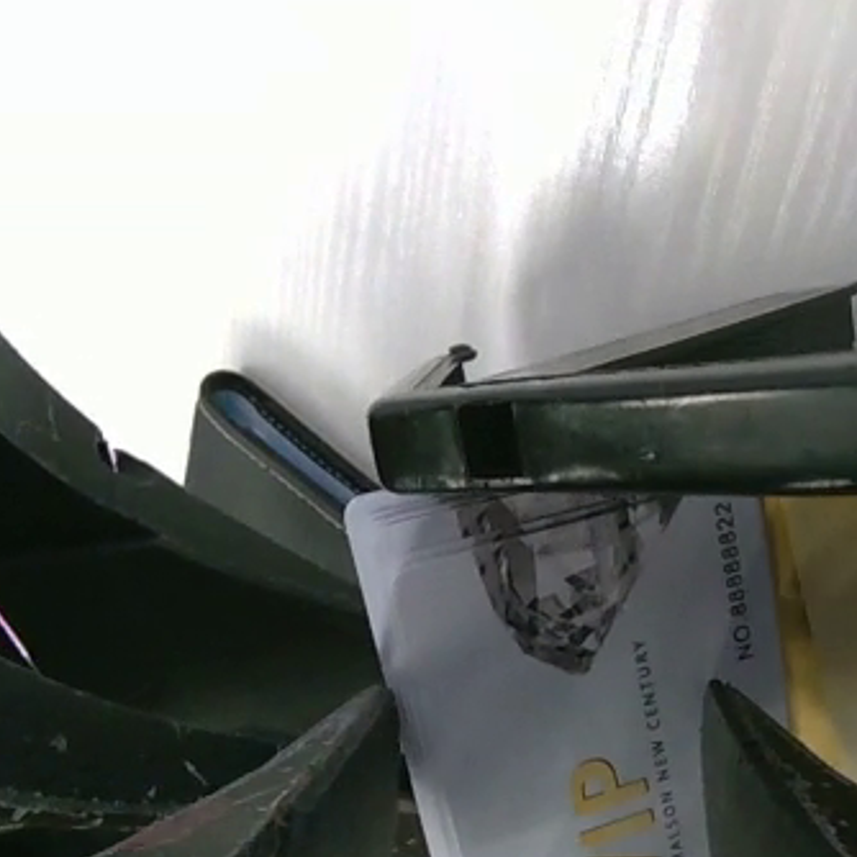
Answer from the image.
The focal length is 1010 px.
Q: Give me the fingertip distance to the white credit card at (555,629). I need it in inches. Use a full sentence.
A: From the end effector fingertips to the white credit card at (555,629) it is 0.7 inches.
